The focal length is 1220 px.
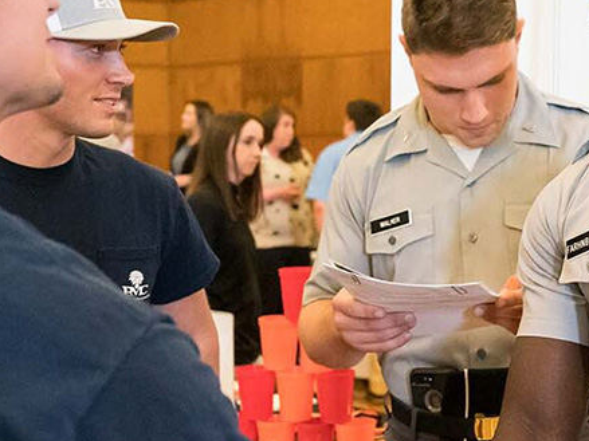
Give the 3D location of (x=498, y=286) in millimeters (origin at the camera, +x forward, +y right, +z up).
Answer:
(2418, 402, -130)

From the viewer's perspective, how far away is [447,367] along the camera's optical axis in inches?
93.2

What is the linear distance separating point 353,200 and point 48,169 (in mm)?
708

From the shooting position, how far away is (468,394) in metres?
2.28

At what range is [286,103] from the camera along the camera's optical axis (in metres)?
10.0

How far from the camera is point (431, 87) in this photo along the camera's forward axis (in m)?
2.36

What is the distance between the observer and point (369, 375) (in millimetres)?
6899

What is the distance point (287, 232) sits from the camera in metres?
7.37

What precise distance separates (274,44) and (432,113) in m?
7.93

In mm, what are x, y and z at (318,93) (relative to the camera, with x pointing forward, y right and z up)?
(9818, 193, 1022)

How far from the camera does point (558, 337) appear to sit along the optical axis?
6.17ft

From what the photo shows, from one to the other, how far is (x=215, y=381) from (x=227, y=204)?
4222mm

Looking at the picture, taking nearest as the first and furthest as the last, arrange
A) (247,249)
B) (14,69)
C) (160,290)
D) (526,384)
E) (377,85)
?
(14,69), (526,384), (160,290), (247,249), (377,85)

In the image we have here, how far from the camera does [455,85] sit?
7.56ft

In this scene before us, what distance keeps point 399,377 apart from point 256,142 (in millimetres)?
3467

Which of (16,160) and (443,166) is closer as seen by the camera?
(16,160)

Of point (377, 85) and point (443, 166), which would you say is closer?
point (443, 166)

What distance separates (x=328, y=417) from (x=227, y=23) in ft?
26.4

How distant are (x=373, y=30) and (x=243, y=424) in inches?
263

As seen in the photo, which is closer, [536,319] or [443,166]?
[536,319]

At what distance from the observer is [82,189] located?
2.12 meters

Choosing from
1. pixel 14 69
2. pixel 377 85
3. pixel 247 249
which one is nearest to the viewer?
pixel 14 69

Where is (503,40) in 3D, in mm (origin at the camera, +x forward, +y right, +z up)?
(2295, 391, 336)
